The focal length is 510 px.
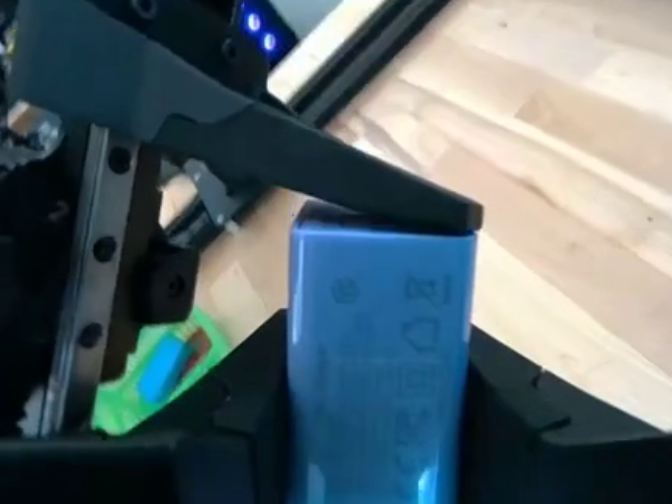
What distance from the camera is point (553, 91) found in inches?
16.81

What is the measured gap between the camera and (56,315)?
0.353ft

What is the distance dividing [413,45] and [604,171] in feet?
0.923

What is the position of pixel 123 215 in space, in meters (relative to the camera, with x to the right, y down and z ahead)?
(-0.048, -0.008, 0.113)

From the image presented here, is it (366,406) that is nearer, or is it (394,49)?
(366,406)

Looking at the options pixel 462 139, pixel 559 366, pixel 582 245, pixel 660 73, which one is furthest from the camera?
pixel 462 139

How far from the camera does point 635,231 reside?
33.6 cm

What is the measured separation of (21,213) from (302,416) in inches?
2.86

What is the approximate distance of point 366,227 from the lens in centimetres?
7.5

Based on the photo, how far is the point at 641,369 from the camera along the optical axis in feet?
0.970

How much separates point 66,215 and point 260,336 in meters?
0.054

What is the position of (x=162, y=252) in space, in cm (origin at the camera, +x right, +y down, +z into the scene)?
(-4.6, 0.0, 13.3)

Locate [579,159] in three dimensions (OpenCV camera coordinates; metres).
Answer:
(0.182, -0.070, 0.384)

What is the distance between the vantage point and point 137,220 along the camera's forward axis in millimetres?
120

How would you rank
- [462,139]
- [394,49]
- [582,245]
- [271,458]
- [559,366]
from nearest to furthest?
[271,458] → [559,366] → [582,245] → [462,139] → [394,49]

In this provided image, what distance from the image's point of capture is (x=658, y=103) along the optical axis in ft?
1.213

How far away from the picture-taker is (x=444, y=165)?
45.2 centimetres

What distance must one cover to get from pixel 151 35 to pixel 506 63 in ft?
1.464

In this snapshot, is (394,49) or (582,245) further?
(394,49)

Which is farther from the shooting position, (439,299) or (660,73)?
(660,73)

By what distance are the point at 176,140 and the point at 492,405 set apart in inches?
2.69

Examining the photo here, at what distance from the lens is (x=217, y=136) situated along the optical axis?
89 mm
